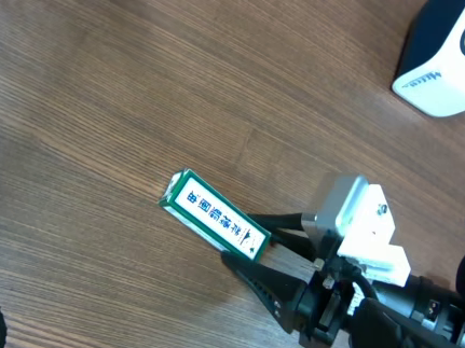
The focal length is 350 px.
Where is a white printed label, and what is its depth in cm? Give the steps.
Pixel: (196, 199)
Edges: (212, 230), (229, 208)
Size in the image = √((229 − 212)² + (230 − 208)²) = 28 px
Physical size ≈ 2.2 cm
Depth = focal length × physical size ÷ size in the image = 350 × 2.2 ÷ 28 = 27.5 cm
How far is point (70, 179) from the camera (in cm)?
26.9
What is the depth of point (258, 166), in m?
0.324
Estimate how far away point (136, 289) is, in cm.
28.3
